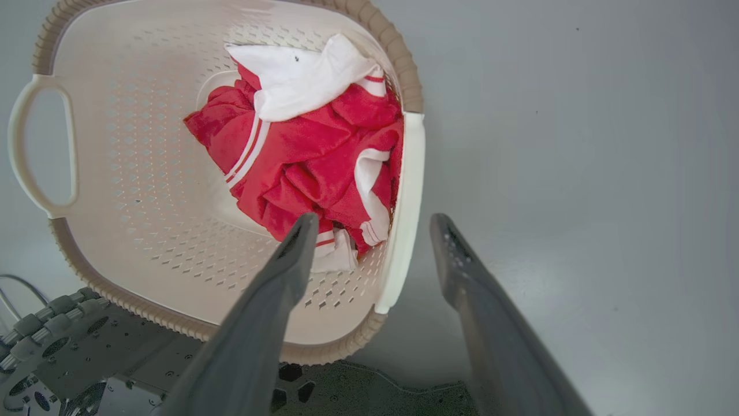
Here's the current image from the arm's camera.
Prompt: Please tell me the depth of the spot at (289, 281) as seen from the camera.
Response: 3.3 inches

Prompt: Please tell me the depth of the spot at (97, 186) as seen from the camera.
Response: 11.0 inches

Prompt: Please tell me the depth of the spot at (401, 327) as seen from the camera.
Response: 12.9 inches

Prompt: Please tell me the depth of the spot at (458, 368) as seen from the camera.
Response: 12.9 inches

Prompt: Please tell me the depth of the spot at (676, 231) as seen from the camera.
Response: 10.3 inches

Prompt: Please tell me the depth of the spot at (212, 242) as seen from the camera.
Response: 12.2 inches

